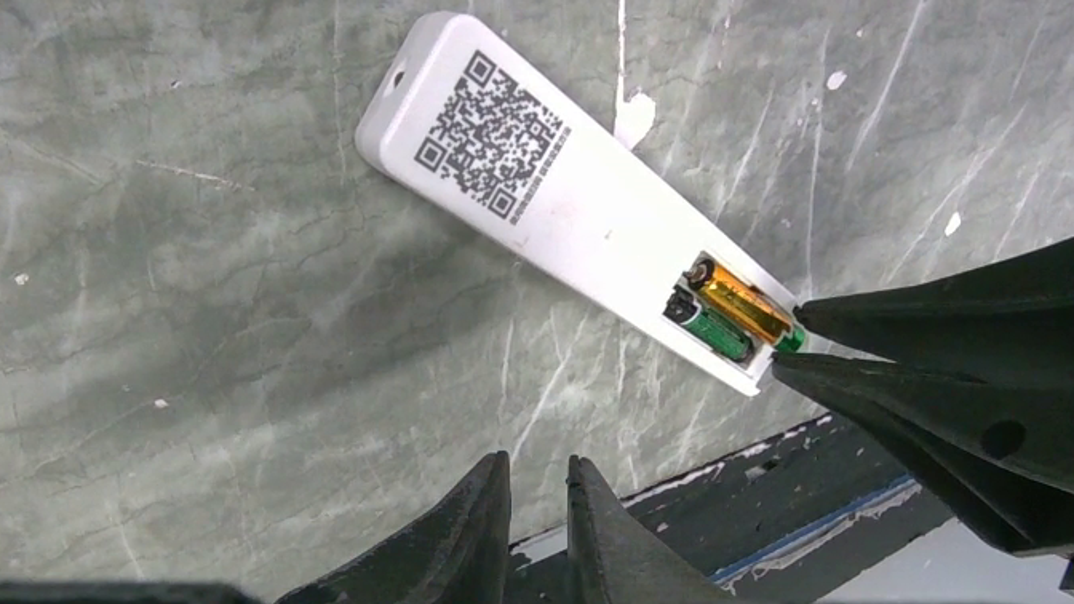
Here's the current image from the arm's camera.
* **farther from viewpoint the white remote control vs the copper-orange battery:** the copper-orange battery
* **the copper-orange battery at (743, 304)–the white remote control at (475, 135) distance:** 9.6 cm
